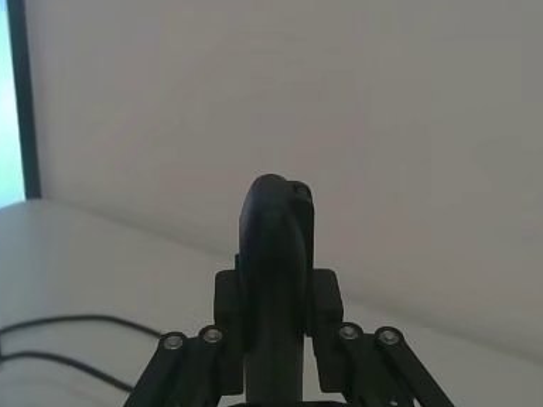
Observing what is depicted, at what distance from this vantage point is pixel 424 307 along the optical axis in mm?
533

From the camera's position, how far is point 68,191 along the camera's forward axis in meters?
0.77

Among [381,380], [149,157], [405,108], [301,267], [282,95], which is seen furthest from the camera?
[149,157]

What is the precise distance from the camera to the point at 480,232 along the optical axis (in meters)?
0.49

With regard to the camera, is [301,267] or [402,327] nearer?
[301,267]

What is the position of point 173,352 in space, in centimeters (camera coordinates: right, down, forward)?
(-2.5, 3.8, 14.3)

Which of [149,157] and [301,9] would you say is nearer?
[301,9]

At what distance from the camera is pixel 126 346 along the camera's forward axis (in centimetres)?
47.1

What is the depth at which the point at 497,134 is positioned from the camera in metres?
0.46

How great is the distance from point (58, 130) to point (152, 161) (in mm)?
171

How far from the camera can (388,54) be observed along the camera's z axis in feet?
1.58

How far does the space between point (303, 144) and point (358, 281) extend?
14.7 centimetres

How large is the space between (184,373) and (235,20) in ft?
1.54

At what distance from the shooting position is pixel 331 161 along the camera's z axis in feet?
1.77

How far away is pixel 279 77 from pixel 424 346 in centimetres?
28.2

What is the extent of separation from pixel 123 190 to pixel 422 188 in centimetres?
38.0

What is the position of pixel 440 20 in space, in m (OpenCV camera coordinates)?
(0.138, -0.150, 0.452)

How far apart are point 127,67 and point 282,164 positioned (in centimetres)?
22.7

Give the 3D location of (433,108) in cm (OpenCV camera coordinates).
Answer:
(13.8, -8.2, 47.6)

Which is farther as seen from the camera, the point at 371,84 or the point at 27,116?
the point at 27,116

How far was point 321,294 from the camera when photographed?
0.16 meters

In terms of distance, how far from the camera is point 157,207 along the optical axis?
680 mm

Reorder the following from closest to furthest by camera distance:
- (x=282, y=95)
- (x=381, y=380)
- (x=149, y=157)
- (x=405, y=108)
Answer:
(x=381, y=380), (x=405, y=108), (x=282, y=95), (x=149, y=157)
